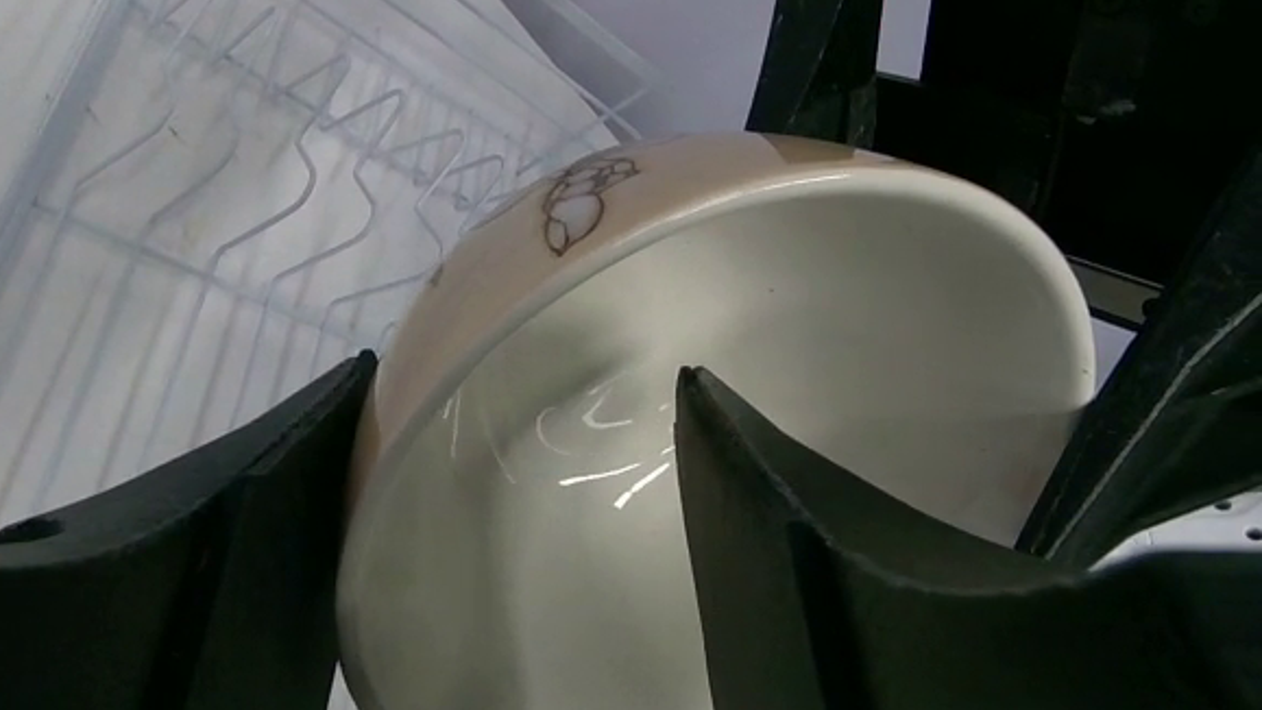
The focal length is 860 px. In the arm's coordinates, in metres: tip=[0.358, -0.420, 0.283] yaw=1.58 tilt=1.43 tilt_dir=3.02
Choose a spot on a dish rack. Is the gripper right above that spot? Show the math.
Dish rack: at (319, 72)
Where the gripper would land: (522, 382)
Gap right in the picture ~ 0.054 m (measured in the arm's xy plane; from this camera angle, the point appears left of the landing spot)
Gap up in the picture ~ 0.266 m
Picture right, in the arm's axes = (cos(yaw), sin(yaw)) = (cos(1.58), sin(1.58)) = (-0.009, 1.000)
Picture up, in the arm's axes = (-sin(yaw), cos(yaw)) = (-1.000, -0.009)
Move = gap right * picture right + gap up * picture up = 0.054 * (-0.009, 1.000) + 0.266 * (-1.000, -0.009) = (-0.266, 0.052) m
Goal = tip + move = (0.358, -0.420) + (-0.266, 0.052) = (0.092, -0.368) m
Distance to move = sqrt((-0.266)**2 + 0.052**2) = 0.271 m
Lined up (within 0.02 m)? 0.271 >= 0.02, so no
